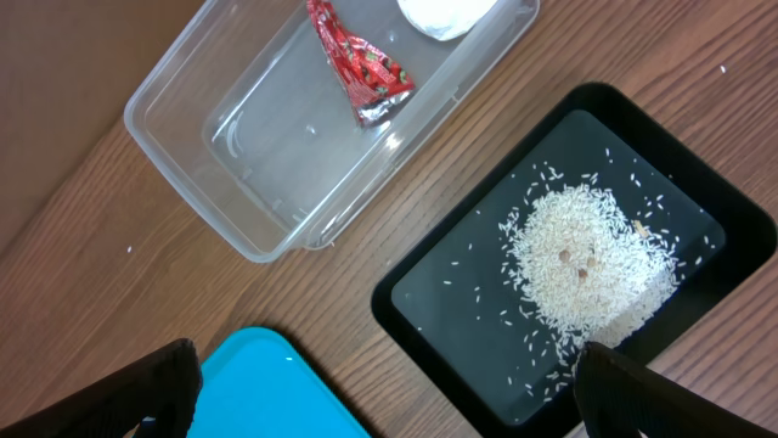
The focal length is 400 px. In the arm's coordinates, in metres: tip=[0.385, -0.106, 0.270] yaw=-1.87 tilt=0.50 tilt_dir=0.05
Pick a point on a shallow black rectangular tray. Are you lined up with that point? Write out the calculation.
Shallow black rectangular tray: at (738, 224)
Going straight down, the gripper lands at: (440, 266)
Error right in the image ≈ 0.241 m
Error up in the image ≈ 0.041 m
Image right, in the arm's axes = (cos(yaw), sin(yaw)) = (cos(-1.87), sin(-1.87)) = (-0.295, -0.956)
Image up, in the arm's axes = (-sin(yaw), cos(yaw)) = (0.956, -0.295)
Move = error right * image right + error up * image up = 0.241 * (-0.295, -0.956) + 0.041 * (0.956, -0.295) = (-0.032, -0.242) m
Goal = tip + move = (0.385, -0.106) + (-0.032, -0.242) = (0.353, -0.348) m
Distance to move = sqrt((-0.032)^2 + (-0.242)^2) = 0.244 m
Lined up (within 0.02 m)? 0.244 >= 0.02, so no
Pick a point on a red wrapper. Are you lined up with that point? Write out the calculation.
Red wrapper: at (377, 80)
Going straight down, the gripper lands at: (440, 266)
Error right in the image ≈ -0.057 m
Error up in the image ≈ 0.171 m
Image right, in the arm's axes = (cos(yaw), sin(yaw)) = (cos(-1.87), sin(-1.87)) = (-0.295, -0.956)
Image up, in the arm's axes = (-sin(yaw), cos(yaw)) = (0.956, -0.295)
Move = error right * image right + error up * image up = -0.057 * (-0.295, -0.956) + 0.171 * (0.956, -0.295) = (0.180, 0.004) m
Goal = tip + move = (0.385, -0.106) + (0.180, 0.004) = (0.565, -0.102) m
Distance to move = sqrt(0.180^2 + 0.004^2) = 0.180 m
Lined up (within 0.02 m)? 0.180 >= 0.02, so no
